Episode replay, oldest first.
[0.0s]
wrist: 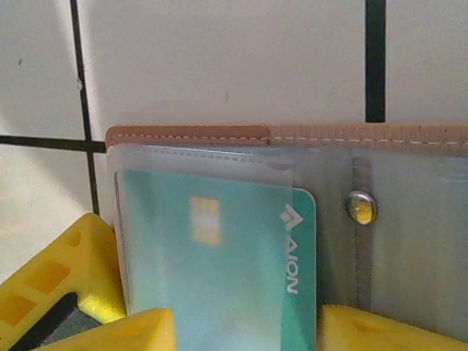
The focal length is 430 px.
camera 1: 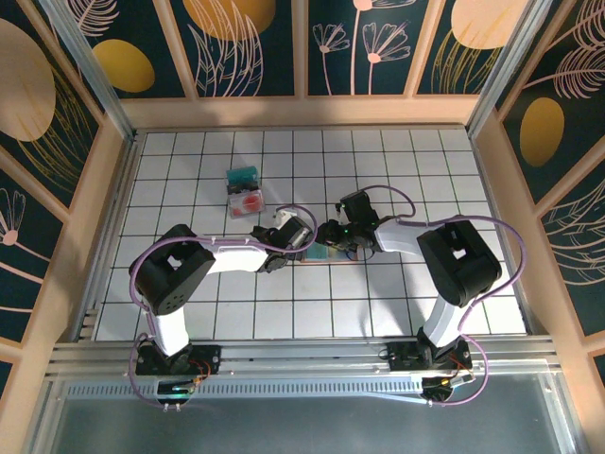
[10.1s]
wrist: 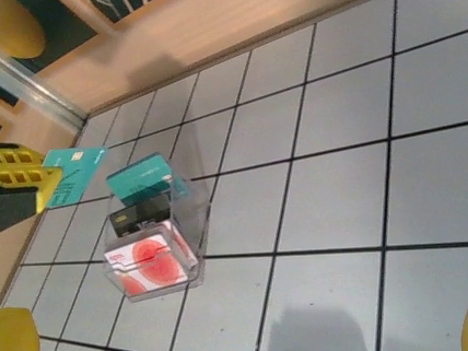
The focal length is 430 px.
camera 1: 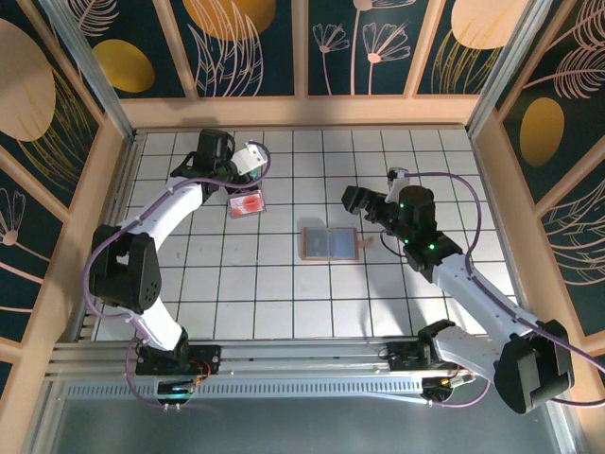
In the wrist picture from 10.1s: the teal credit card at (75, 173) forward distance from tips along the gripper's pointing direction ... 27.2 centimetres
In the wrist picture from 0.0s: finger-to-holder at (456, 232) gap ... 4.7 centimetres
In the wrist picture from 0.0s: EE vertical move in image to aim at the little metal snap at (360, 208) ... up
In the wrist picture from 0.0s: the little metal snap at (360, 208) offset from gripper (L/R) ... right 2.2 centimetres
